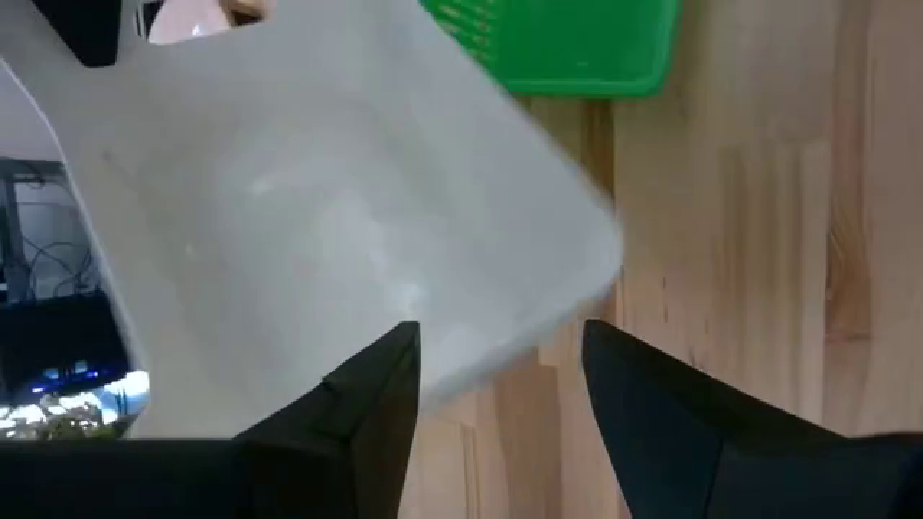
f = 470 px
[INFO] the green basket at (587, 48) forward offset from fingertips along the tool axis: 0.166 metres
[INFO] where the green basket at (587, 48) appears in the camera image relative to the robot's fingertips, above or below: above
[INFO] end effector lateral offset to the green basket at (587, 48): 0.052 metres to the right
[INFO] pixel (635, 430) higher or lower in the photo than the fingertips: lower
